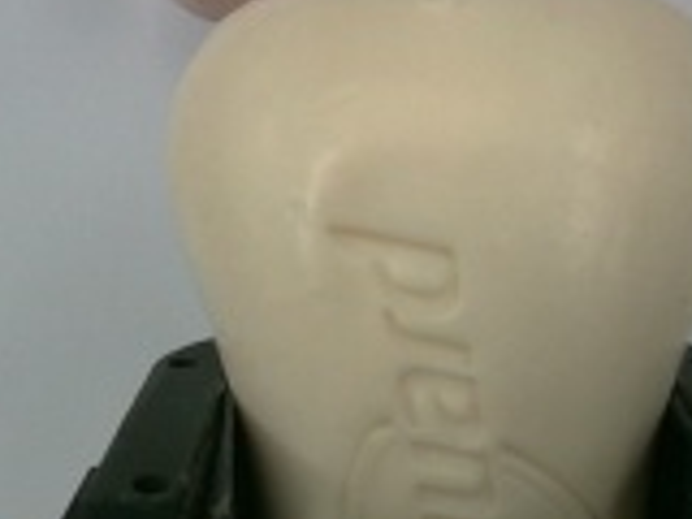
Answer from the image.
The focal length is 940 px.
(1) For pixel (80, 205) and pixel (296, 382), how much farther from the camera is the first?
Solution: about 10.1 cm
(2) Would you say the soap @ (460, 361) or pixel (62, 361) is farther from the camera?
Solution: pixel (62, 361)
(3) From the camera, how far is pixel (179, 49)?
Solution: about 18.2 cm
(4) Give the 3D distance separating pixel (304, 296) and the soap @ (460, 361).
Solution: about 1.4 cm
(5) distance from camera to pixel (356, 387)?
Solution: about 7.9 cm
(6) Now find how far pixel (296, 382) is from pixel (253, 413).
Solution: about 0.7 cm
(7) Is the camera more than 19 cm away from pixel (253, 413)?
Solution: no
